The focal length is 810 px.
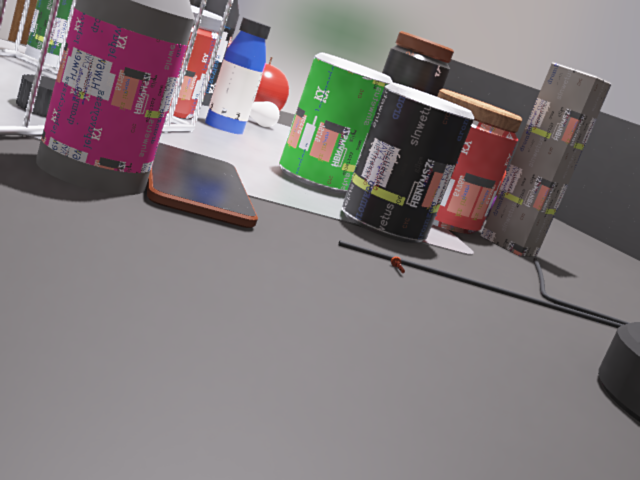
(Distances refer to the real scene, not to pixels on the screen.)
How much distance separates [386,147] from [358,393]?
11.93 inches

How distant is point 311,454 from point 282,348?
0.275 ft

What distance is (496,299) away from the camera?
0.567 meters

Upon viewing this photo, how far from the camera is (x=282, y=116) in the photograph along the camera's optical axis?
1.102 m

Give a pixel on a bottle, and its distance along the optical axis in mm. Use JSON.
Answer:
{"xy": [239, 78], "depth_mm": 814}

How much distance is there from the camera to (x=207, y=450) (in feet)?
0.860

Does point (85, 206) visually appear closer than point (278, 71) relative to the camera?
Yes

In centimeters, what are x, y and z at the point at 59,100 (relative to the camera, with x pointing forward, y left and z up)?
(48.2, 15.6, 8.3)

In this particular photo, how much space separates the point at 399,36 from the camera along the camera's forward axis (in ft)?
2.745

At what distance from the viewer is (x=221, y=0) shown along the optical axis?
0.908m

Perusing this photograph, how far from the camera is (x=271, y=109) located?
0.931 meters

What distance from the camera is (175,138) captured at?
71.0 centimetres

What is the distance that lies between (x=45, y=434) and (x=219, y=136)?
0.573 metres

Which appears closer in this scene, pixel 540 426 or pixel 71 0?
pixel 540 426

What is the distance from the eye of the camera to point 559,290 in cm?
66.2

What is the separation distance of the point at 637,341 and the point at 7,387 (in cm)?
33.1

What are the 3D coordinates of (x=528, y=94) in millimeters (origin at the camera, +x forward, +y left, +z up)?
(1159, -300, 209)

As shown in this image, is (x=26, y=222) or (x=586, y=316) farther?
(x=586, y=316)
